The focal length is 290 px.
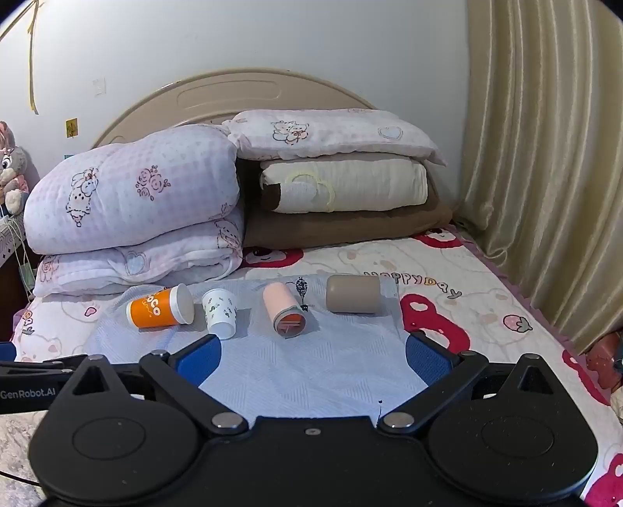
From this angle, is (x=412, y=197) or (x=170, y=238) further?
(x=412, y=197)

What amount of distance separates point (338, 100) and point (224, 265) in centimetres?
79.5

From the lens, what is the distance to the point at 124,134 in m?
0.888

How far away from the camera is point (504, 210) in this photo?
3.327ft

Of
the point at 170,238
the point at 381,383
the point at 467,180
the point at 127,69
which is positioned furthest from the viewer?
the point at 467,180

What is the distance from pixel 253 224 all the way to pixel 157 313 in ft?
1.261

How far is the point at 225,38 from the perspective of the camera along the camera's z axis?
828 millimetres

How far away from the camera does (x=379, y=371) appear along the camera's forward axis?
0.458m

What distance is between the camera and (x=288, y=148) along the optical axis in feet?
2.306

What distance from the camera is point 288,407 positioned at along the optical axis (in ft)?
1.328

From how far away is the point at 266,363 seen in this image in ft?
1.580

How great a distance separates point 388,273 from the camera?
29.19 inches

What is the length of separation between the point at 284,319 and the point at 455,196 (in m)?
1.303

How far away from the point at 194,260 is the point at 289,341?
0.313 m

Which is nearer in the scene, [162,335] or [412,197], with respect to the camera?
[162,335]

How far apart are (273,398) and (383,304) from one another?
0.314 meters

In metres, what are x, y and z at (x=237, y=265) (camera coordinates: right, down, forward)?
(-0.187, -0.012, 0.709)

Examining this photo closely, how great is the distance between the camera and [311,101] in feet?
3.245

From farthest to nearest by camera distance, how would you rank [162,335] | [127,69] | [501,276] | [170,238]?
1. [127,69]
2. [501,276]
3. [170,238]
4. [162,335]

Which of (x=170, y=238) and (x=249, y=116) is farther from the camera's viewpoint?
(x=249, y=116)

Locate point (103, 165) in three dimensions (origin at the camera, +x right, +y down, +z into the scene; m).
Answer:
(-0.520, -0.260, 0.545)

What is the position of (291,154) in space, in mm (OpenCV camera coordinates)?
(-54, -306, 718)

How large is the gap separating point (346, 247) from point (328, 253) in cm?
6.5
